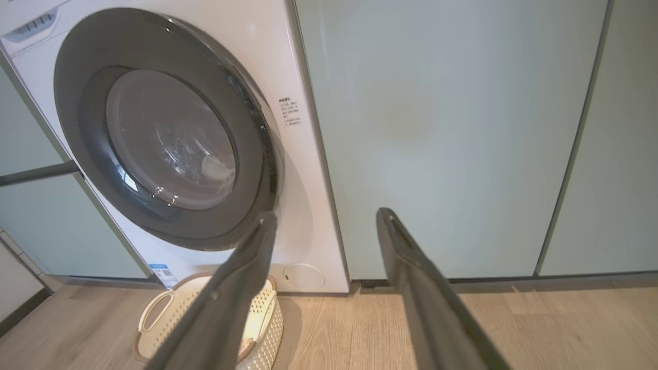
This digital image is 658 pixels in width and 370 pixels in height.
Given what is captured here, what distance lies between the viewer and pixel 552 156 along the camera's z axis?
16.29 inches

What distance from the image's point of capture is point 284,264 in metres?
0.647

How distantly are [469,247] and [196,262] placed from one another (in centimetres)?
69.3

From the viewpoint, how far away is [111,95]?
0.488 meters

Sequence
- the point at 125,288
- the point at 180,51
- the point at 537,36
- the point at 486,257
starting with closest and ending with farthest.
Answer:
the point at 537,36, the point at 180,51, the point at 486,257, the point at 125,288

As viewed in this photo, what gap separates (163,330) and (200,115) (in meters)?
0.511

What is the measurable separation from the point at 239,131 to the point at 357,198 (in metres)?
0.256

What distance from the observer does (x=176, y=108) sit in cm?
49.3

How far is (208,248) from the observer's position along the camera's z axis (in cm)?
60.3

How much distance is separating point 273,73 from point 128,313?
2.995 ft

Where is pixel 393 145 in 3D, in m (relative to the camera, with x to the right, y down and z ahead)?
(0.115, -0.067, 0.444)

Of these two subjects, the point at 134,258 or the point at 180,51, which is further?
the point at 134,258

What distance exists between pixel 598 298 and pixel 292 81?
824mm

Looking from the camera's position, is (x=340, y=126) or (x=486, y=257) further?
(x=486, y=257)

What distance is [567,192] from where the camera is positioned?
0.441 m

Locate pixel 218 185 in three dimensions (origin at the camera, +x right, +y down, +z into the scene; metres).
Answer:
(-0.245, 0.005, 0.564)

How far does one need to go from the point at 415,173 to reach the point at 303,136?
0.216m

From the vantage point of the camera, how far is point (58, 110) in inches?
19.30

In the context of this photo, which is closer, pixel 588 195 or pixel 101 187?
pixel 588 195

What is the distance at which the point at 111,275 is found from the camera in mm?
819

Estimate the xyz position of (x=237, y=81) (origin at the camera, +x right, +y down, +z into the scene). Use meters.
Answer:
(-0.144, -0.161, 0.399)

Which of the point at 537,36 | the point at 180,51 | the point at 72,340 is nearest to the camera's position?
the point at 537,36

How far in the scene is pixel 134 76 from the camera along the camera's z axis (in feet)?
1.519
